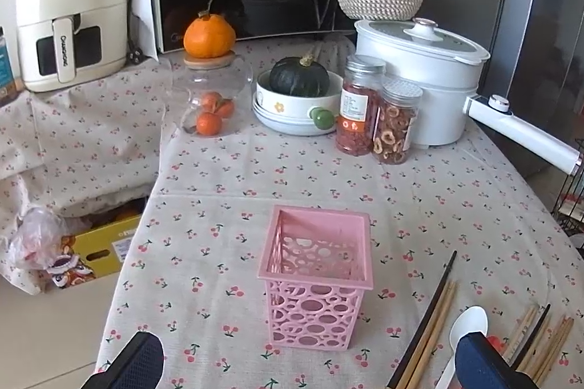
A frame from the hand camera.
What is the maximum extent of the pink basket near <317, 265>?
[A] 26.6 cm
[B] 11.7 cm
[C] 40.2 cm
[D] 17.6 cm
[B] 11.7 cm
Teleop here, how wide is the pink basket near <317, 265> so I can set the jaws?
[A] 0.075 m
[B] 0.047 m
[A] 0.075 m
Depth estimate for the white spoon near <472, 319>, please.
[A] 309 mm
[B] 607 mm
[A] 309 mm
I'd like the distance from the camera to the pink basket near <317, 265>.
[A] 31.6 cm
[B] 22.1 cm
[A] 31.6 cm
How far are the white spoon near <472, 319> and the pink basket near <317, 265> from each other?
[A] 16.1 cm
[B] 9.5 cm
[A] 16.1 cm
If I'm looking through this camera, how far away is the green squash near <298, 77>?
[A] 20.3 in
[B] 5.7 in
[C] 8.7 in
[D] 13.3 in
[A] 20.3 in
